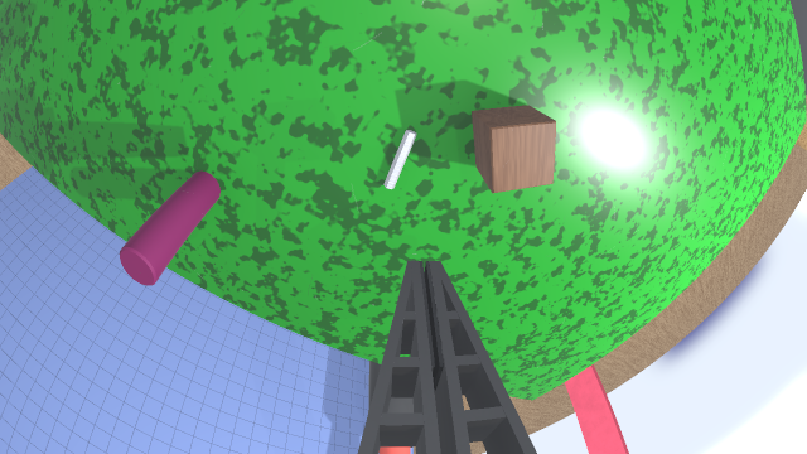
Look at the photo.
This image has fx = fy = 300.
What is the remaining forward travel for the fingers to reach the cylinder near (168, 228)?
1.3 in from the fingertips.
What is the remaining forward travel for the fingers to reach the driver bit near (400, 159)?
3.4 in from the fingertips.
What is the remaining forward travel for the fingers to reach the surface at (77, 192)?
3.4 in from the fingertips.
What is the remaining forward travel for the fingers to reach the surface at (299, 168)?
3.6 in from the fingertips.
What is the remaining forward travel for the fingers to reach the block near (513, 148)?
2.3 in from the fingertips.
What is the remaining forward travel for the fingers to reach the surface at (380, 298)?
3.6 in from the fingertips.
